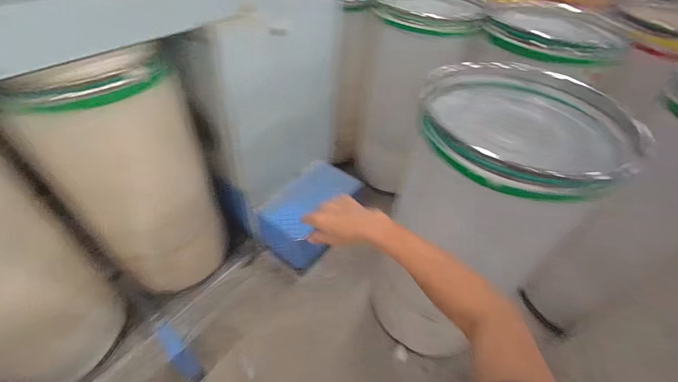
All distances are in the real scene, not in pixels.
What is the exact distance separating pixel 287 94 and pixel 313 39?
27.0 cm

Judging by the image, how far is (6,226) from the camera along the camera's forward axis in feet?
3.22

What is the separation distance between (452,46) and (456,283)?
1.44 metres

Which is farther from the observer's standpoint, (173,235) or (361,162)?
(361,162)

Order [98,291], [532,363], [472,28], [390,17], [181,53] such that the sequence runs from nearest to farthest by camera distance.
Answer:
[532,363] < [181,53] < [98,291] < [472,28] < [390,17]

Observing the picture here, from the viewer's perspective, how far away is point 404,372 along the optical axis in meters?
1.26

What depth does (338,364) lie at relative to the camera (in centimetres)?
130.7

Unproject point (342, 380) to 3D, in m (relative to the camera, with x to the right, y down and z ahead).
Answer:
(0.011, 0.773, 1.273)

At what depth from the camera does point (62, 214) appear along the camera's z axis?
1113mm

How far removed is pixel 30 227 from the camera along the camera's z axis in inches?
41.02

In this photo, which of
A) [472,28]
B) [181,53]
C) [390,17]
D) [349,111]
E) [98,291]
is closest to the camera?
[181,53]

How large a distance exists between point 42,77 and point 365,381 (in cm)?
143.3

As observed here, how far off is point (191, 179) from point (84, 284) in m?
0.56

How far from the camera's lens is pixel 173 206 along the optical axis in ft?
4.47

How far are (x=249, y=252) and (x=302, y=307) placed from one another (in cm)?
38.4

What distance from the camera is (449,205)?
1.01 meters

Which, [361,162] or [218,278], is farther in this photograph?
[361,162]

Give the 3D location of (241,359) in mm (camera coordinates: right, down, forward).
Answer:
(-413, 715, 1318)

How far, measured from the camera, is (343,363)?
1.31m

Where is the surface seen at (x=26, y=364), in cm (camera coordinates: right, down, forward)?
(-107.8, 59.9, 105.6)

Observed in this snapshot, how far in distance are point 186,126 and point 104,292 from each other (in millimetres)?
765

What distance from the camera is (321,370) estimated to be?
4.233ft

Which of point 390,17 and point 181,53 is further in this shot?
point 390,17
